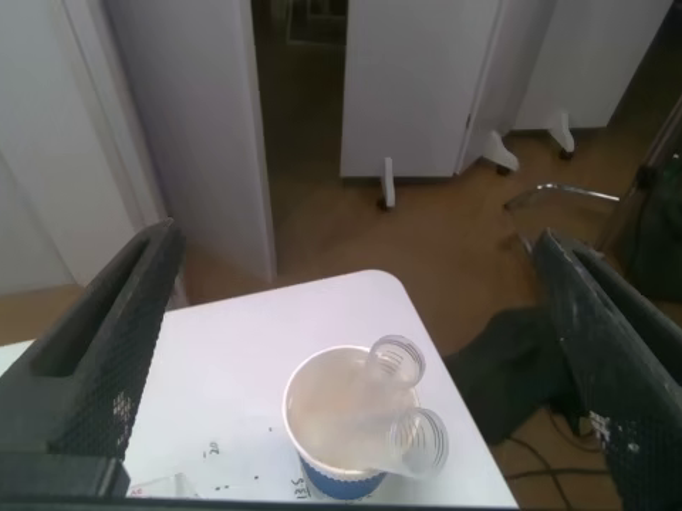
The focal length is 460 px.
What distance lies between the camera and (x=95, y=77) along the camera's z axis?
0.72m

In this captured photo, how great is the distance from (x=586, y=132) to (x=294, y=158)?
1.16 meters

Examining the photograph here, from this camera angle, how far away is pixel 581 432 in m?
1.06

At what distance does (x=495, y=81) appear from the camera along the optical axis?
1.41 metres

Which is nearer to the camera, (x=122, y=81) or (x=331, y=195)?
(x=122, y=81)

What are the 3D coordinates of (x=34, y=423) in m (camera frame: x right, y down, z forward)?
(-0.045, 0.025, 0.065)

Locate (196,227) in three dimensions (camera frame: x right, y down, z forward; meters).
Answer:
(-0.410, -0.078, 1.294)

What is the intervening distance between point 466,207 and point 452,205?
0.05 metres

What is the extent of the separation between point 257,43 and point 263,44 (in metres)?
0.03

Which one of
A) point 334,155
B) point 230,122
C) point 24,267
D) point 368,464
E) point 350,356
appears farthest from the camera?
point 334,155

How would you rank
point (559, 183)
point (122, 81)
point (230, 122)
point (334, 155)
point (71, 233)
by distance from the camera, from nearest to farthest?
1. point (122, 81)
2. point (230, 122)
3. point (71, 233)
4. point (559, 183)
5. point (334, 155)

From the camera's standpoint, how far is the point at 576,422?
1.06m

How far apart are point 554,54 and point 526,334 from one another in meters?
1.08

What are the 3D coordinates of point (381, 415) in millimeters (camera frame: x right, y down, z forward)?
(21, 85, 244)

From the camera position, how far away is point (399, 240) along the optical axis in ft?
4.79

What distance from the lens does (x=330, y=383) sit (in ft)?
0.89

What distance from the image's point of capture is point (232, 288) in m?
1.32

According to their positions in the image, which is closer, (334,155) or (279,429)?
(279,429)

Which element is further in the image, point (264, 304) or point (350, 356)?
point (264, 304)

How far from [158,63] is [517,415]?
1066mm

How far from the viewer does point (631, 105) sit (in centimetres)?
202.6

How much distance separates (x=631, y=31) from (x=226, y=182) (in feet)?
4.76

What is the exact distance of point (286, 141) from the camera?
178.4 cm
